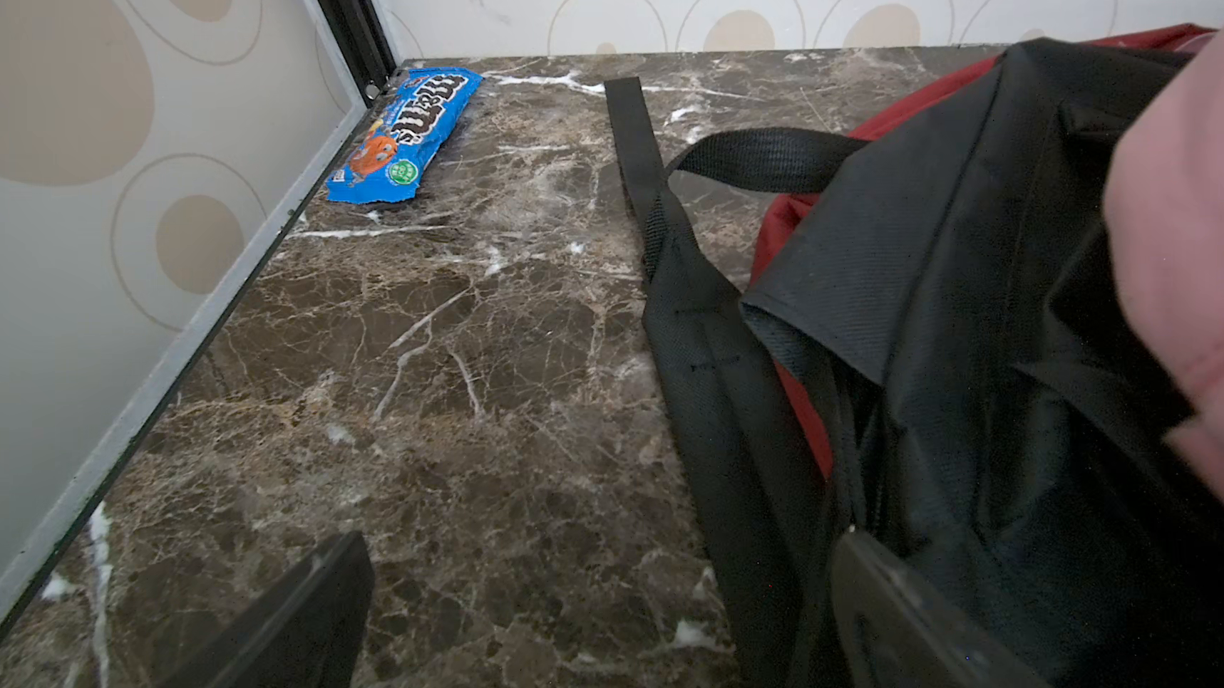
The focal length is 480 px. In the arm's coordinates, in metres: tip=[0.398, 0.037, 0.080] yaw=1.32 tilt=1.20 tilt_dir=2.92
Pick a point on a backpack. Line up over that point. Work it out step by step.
Backpack: at (923, 396)
Spot straight below the gripper: (617, 622)
Error right in the picture ≈ 0.085 m
Error up in the picture ≈ 0.037 m
Picture right, in the arm's axes = (cos(yaw), sin(yaw)) = (cos(1.32), sin(1.32)) = (0.248, 0.969)
Picture up, in the arm's axes = (-sin(yaw), cos(yaw)) = (-0.969, 0.248)
Move = error right × picture right + error up × picture up = 0.085 × (0.248, 0.969) + 0.037 × (-0.969, 0.248) = (-0.015, 0.092) m
New position = tip + move = (0.398, 0.037) + (-0.015, 0.092) = (0.383, 0.129) m
Distance to move = √((-0.015)² + 0.092²) = 0.093 m
Already lined up (within 0.02 m)? 0.093 ≥ 0.02, so no
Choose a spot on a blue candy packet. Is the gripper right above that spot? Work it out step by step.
Blue candy packet: at (381, 173)
Spot straight below the gripper: (617, 622)
Error right in the picture ≈ -0.131 m
Error up in the picture ≈ 0.208 m
Picture right, in the arm's axes = (cos(yaw), sin(yaw)) = (cos(1.32), sin(1.32)) = (0.248, 0.969)
Picture up, in the arm's axes = (-sin(yaw), cos(yaw)) = (-0.969, 0.248)
Move = error right × picture right + error up × picture up = -0.131 × (0.248, 0.969) + 0.208 × (-0.969, 0.248) = (-0.234, -0.075) m
New position = tip + move = (0.398, 0.037) + (-0.234, -0.075) = (0.164, -0.038) m
Distance to move = √((-0.234)² + (-0.075)²) = 0.246 m
Lined up (within 0.02 m)? 0.246 ≥ 0.02, so no
